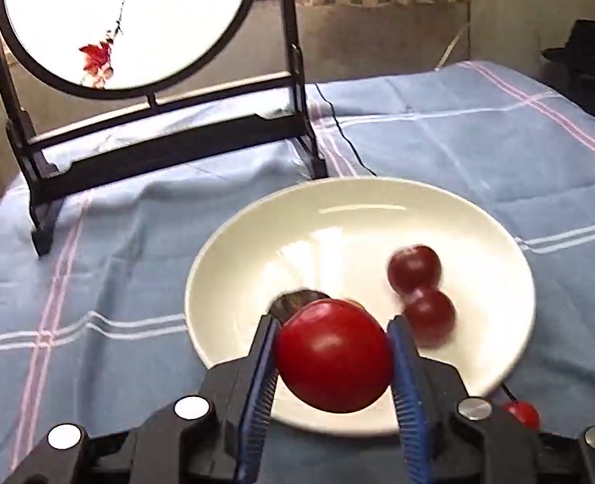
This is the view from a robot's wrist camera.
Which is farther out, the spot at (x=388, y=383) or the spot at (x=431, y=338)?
spot at (x=431, y=338)

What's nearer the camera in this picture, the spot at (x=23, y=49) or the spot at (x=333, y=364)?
spot at (x=333, y=364)

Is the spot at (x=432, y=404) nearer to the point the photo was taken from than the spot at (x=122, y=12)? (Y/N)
Y

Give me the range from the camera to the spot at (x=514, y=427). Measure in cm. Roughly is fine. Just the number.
7

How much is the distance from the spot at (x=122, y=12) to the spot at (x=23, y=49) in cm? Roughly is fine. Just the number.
12

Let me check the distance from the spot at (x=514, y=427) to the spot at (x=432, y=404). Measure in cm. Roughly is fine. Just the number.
2

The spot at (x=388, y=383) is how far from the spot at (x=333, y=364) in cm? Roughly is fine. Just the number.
2

